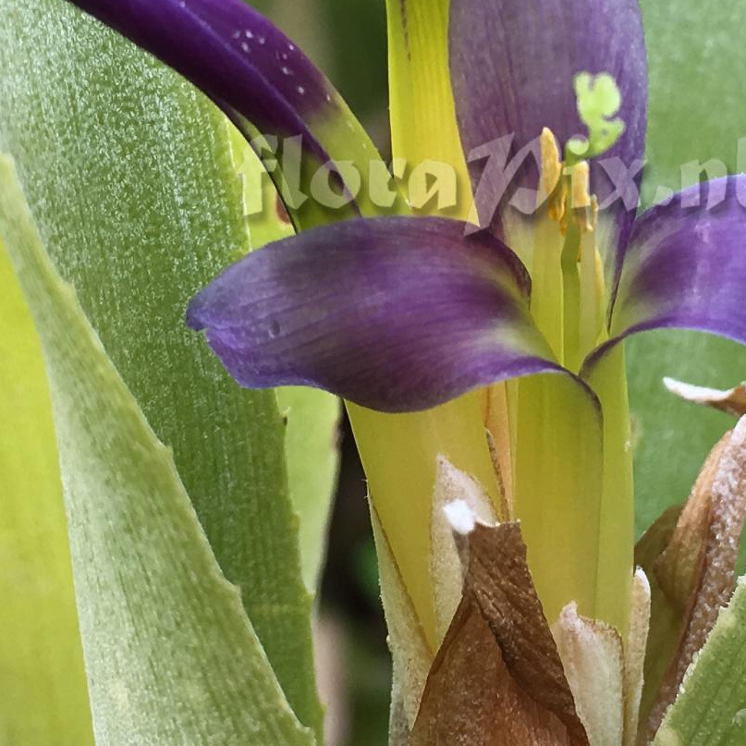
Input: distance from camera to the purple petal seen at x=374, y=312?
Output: 10 centimetres.
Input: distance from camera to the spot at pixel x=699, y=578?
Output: 12 centimetres.
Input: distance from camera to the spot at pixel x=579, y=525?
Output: 11 centimetres.
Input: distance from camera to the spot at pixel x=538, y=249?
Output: 11 centimetres.
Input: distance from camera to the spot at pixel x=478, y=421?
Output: 11 centimetres.
